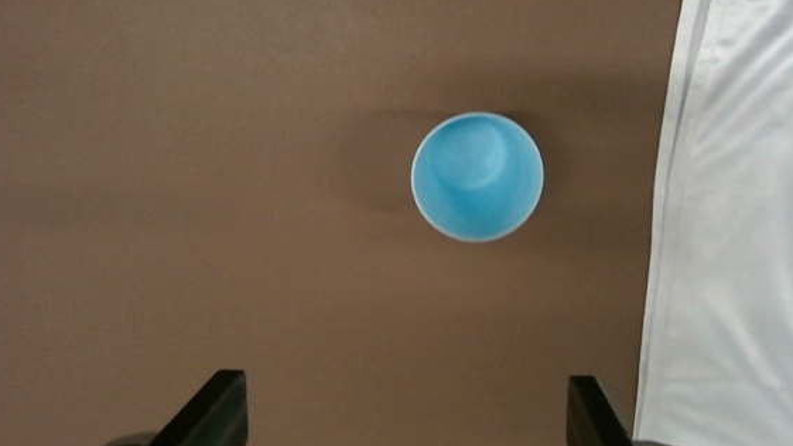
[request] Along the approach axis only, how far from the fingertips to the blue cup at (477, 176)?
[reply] Approx. 24.4 centimeters
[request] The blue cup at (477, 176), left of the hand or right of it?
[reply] Right
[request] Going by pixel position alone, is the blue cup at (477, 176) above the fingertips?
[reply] Yes
